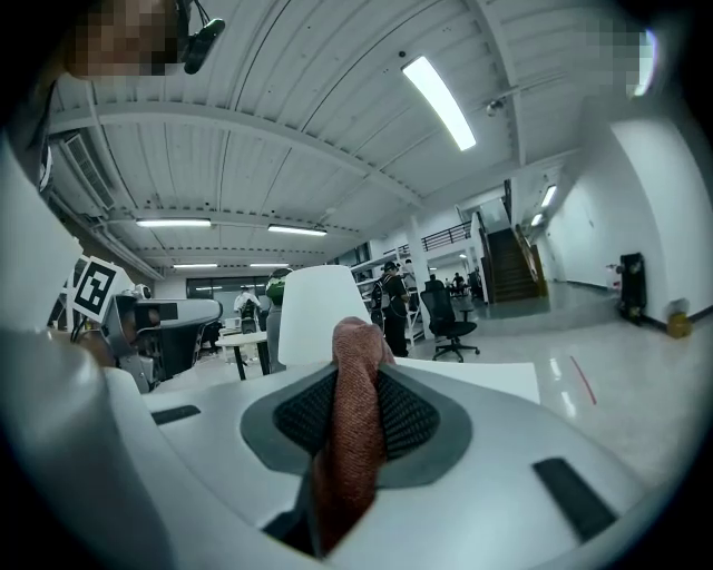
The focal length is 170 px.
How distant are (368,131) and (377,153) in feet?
1.248

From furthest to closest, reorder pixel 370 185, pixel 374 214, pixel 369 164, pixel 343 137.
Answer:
pixel 374 214
pixel 370 185
pixel 369 164
pixel 343 137

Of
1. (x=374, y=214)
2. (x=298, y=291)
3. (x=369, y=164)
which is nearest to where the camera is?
(x=298, y=291)

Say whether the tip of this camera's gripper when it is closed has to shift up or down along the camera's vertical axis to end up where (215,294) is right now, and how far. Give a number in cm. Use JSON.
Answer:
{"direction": "down", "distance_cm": 34.1}

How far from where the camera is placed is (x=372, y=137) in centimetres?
166.5

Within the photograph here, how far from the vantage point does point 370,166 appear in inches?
84.37

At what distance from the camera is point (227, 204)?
7.638ft

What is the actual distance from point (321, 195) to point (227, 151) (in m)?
1.616

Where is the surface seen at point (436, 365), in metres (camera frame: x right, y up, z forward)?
(0.294, -0.318, 0.566)

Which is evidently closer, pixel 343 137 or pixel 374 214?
pixel 343 137

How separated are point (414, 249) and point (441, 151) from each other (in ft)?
6.190

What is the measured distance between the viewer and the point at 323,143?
5.320ft

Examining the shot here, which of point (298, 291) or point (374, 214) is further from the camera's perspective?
point (374, 214)

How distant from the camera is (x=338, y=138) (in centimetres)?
162.8

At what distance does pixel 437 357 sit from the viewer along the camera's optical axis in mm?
2155

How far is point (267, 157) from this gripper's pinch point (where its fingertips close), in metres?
2.536

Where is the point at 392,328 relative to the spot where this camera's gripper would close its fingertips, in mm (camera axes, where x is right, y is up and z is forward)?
(502, -625, 2238)

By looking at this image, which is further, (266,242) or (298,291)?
(266,242)

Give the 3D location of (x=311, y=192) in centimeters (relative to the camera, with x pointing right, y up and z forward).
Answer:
(-79.1, 152.0, 259.1)

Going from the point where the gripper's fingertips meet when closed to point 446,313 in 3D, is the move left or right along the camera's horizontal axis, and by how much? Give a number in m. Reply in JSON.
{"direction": "right", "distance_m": 1.288}

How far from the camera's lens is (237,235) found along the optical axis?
3421 millimetres

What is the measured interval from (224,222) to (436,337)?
4.544 m

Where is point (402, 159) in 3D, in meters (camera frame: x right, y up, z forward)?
(0.643, 1.771, 2.083)

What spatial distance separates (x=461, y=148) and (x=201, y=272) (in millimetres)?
6536

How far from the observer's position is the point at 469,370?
1.500 feet

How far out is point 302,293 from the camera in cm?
29.9

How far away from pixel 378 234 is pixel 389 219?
49.0cm
